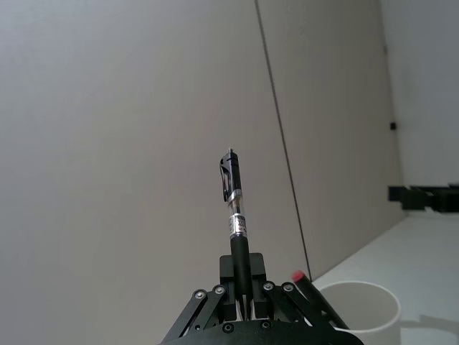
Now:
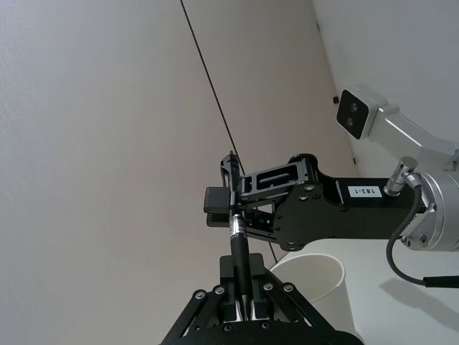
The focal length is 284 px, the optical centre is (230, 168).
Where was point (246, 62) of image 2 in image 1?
[309, 79]
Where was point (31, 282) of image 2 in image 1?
[91, 260]
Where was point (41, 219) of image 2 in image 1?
[106, 204]
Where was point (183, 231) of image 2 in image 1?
[228, 235]
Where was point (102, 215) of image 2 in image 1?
[159, 208]
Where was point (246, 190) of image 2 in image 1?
moved
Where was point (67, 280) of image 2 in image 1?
[120, 265]
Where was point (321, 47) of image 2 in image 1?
[385, 71]
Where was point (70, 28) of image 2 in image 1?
[156, 30]
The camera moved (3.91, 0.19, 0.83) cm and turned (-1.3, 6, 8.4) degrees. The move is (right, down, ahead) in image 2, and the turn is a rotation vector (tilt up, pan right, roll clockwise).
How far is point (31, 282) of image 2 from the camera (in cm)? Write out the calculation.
Same point in image 1: (91, 260)
Lens distortion: small
With the camera's turn undone = (91, 260) rotated by (1.3, -6, -8.4) degrees = (69, 280)
Disparity in x = 69 - 31 = 38 px
Pixels from centre = 69 - 230 = -161 px
Depth = (focal length · move right - pixels from centre · move ahead) / disparity = (284 · 3.91 - (-161) · 0.83) / 38 = (1110.44 - (-133.63)) / 38 = 1244.07 / 38 = 32.7 cm
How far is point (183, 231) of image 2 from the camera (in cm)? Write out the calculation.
Same point in image 1: (228, 235)
Lens distortion: small
With the camera's turn undone = (228, 235) rotated by (1.3, -6, -8.4) degrees = (208, 230)
Disparity in x = 208 - 183 = 25 px
Pixels from centre = 208 - 230 = -22 px
Depth = (focal length · move right - pixels from centre · move ahead) / disparity = (284 · 3.91 - (-22) · 0.83) / 25 = (1110.44 - (-18.26)) / 25 = 1128.7 / 25 = 45.1 cm
